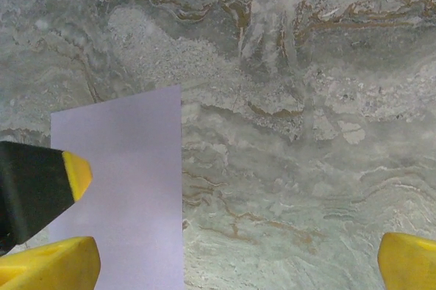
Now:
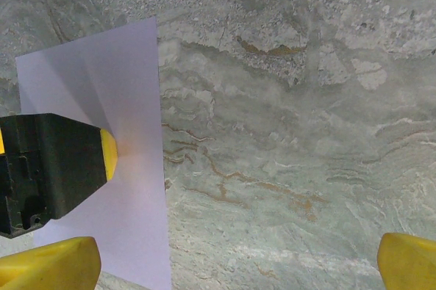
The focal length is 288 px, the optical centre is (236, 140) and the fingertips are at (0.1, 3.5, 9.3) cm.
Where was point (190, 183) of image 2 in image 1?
[205, 223]
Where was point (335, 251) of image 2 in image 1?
[334, 280]
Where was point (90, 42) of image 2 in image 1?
[122, 102]
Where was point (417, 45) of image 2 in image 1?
[385, 112]
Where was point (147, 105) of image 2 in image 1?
[169, 155]
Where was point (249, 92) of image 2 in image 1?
[258, 146]
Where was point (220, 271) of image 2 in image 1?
out of view
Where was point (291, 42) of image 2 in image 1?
[291, 107]
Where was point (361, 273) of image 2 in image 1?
out of view
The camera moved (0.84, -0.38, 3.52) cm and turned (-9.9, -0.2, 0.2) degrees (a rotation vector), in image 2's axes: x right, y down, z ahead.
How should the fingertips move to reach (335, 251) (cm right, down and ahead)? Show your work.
Same point in image 1: (334, 280)
Lens distortion: small
Without the rotation = (334, 280) rotated by (9.9, 0.2, -0.2) degrees = (329, 223)
Disparity in y = 223 - 251 = -28 px
Pixels from centre = 223 - 140 = 83 px
Depth = (focal length * move down - pixels from centre * move ahead) / disparity = (288 * (-0.38) - 83 * 3.52) / (-28) = (-109.44 - 292.16) / (-28) = -401.6 / (-28) = 14.3 cm
Right of the camera = (x - centre x) * depth / focal length = (335 - 236) * 14.3 / 288 = 4.9 cm
Down from the camera = (y - centre y) * depth / focal length = (251 - 140) * 14.3 / 288 = 5.5 cm
Offset = (right, down, depth) - fingertips = (4.9, 5.5, 14.3) - (0.1, 3.5, 9.3) = (4.8, 2.0, 5.0) cm
Between the fingers? no
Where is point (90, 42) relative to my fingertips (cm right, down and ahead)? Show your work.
Same point in image 1: (122, 102)
Lens distortion: small
Without the rotation = (122, 102) rotated by (9.9, 0.2, -0.2) degrees = (119, 50)
Disparity in x = 119 - 90 = 29 px
Pixels from centre = 119 - 236 = -117 px
Depth = (focal length * move right - pixels from centre * move ahead) / disparity = (288 * 0.84 - (-117) * 3.52) / 29 = (241.92 - (-411.84)) / 29 = 653.76 / 29 = 22.5 cm
Right of the camera = (x - centre x) * depth / focal length = (90 - 236) * 22.5 / 288 = -11.4 cm
Down from the camera = (y - centre y) * depth / focal length = (42 - 140) * 22.5 / 288 = -7.7 cm
Offset = (right, down, depth) - fingertips = (-11.4, -7.7, 22.5) - (0.1, 3.5, 9.3) = (-11.5, -11.2, 13.2) cm
Between the fingers? no
